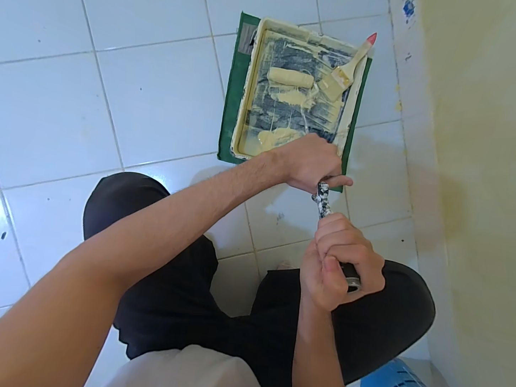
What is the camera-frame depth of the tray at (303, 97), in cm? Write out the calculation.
Edge pixels: (278, 20), (246, 159)
Physical size parallel to the image plane ≈ 37.1 cm
Size in pixels = √((278 - 246)² + (159 - 20)²) = 143 px
Focal length ≈ 220 px
Depth = focal length · physical size / size in pixels = 220 · 37.1 / 143 = 57.1 cm
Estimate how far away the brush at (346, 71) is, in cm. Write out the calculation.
Edge pixels: (318, 88), (376, 36)
Physical size parallel to the image plane ≈ 19.6 cm
Size in pixels = √((376 - 318)² + (88 - 36)²) = 78 px
Depth = focal length · physical size / size in pixels = 220 · 19.6 / 78 = 55.3 cm
